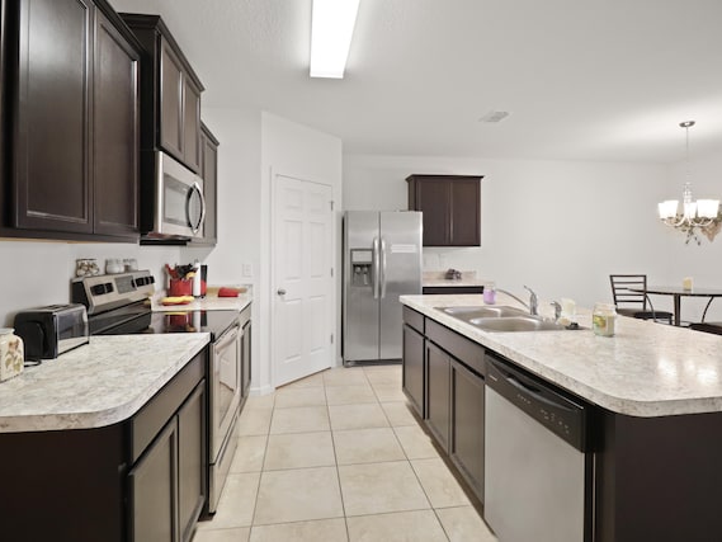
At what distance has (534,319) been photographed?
2292mm

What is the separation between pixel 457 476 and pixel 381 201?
372 centimetres

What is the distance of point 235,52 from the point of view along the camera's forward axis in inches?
103

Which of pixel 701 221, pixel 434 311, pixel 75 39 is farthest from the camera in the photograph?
pixel 701 221

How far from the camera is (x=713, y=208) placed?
4125 mm

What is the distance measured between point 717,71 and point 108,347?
13.8ft

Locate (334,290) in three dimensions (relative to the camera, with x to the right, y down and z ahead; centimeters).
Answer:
(-30, 21, 448)

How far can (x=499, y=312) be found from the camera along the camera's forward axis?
2608 mm

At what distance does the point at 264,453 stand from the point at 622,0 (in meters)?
3.26

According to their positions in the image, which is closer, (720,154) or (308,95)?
(308,95)

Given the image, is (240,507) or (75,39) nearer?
(75,39)

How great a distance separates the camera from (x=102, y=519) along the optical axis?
0.97 meters

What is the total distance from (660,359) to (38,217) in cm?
202

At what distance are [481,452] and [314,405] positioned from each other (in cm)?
181

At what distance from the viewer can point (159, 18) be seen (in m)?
1.94

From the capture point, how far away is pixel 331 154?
4.43 m

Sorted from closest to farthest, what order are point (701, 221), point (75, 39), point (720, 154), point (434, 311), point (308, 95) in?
point (75, 39), point (434, 311), point (308, 95), point (701, 221), point (720, 154)

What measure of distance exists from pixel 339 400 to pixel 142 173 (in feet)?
7.82

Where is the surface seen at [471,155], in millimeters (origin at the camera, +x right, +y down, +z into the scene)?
(1482, -1555, 5502)

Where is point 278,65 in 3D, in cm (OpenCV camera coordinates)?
(-57, -143, 281)

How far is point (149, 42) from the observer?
1.95 meters

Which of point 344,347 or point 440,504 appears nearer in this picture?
point 440,504

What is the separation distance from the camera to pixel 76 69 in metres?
1.37
